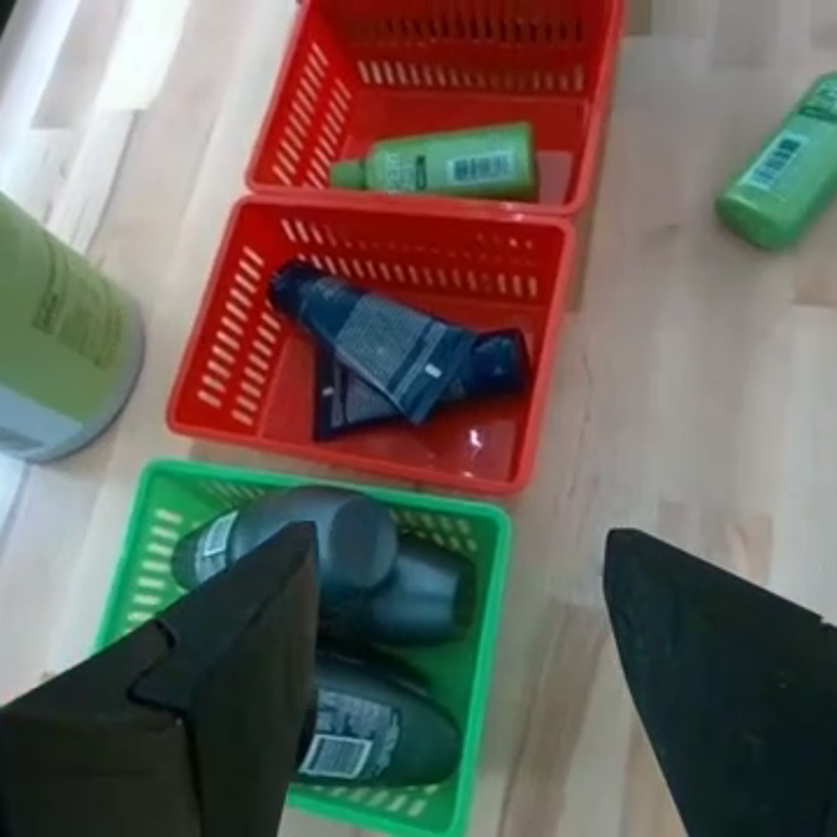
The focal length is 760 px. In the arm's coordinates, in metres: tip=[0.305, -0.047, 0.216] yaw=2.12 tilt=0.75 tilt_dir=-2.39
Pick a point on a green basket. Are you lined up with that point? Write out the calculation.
Green basket: at (161, 554)
Going straight down, the gripper lands at: (521, 667)
Offset right in the picture ≈ -0.142 m
Offset up in the picture ≈ 0.045 m
Picture right, in the arm's axes = (cos(yaw), sin(yaw)) = (cos(2.12), sin(2.12)) = (-0.522, 0.853)
Picture up, in the arm's axes = (-sin(yaw), cos(yaw)) = (-0.853, -0.522)
Move = offset right × picture right + offset up × picture up = -0.142 × (-0.522, 0.853) + 0.045 × (-0.853, -0.522) = (0.036, -0.145) m
New position = tip + move = (0.305, -0.047) + (0.036, -0.145) = (0.341, -0.192) m
Distance to move = √(0.036² + (-0.145)²) = 0.149 m
Lined up (within 0.02 m)? 0.149 ≥ 0.02, so no
